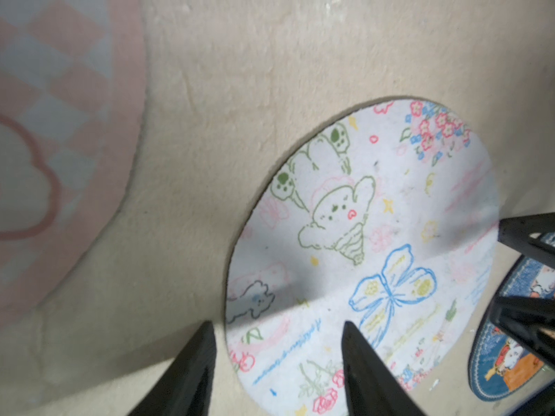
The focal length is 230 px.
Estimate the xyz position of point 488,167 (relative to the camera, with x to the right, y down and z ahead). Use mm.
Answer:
(118, -21, 124)

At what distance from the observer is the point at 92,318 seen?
8.0 cm

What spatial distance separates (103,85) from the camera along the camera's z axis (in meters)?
0.063

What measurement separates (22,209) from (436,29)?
5.97 inches

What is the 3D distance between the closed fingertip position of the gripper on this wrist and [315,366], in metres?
0.044

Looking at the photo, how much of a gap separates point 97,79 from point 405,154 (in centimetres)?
11.3

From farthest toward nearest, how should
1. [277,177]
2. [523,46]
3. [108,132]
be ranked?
[523,46]
[277,177]
[108,132]

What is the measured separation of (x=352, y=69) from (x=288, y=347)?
0.384 feet

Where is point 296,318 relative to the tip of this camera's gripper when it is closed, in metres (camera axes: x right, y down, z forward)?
(0.004, 0.000, 0.014)

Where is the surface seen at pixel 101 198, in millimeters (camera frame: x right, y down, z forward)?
(-51, -3, 71)

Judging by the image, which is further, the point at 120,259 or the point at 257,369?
the point at 257,369

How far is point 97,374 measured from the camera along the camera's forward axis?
87 mm

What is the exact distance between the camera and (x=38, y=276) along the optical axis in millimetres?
72

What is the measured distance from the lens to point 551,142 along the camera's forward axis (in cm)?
13.6

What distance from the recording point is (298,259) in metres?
0.101

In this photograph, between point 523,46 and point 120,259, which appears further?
point 523,46

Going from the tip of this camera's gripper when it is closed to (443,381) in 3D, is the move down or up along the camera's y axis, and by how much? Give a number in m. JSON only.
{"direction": "down", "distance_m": 0.076}

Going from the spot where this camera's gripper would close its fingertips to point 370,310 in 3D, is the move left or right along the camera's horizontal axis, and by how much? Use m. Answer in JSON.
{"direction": "right", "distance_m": 0.046}

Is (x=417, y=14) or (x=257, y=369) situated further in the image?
(x=257, y=369)

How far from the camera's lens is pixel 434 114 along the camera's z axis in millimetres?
101

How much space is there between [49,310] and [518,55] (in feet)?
0.710

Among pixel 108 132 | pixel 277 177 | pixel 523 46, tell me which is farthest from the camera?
pixel 523 46

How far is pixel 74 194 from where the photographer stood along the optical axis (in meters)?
0.068

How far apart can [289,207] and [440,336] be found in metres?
0.149

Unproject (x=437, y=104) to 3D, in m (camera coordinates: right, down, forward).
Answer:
(0.072, -0.044, 0.100)

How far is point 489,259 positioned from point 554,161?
0.072 meters

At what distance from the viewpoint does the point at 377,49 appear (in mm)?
85
